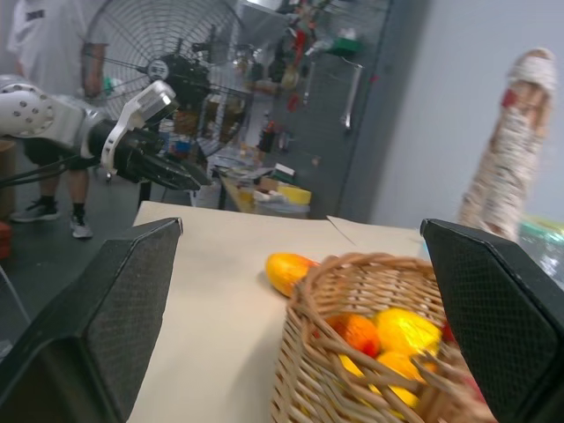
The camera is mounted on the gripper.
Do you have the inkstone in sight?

No

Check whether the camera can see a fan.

Yes

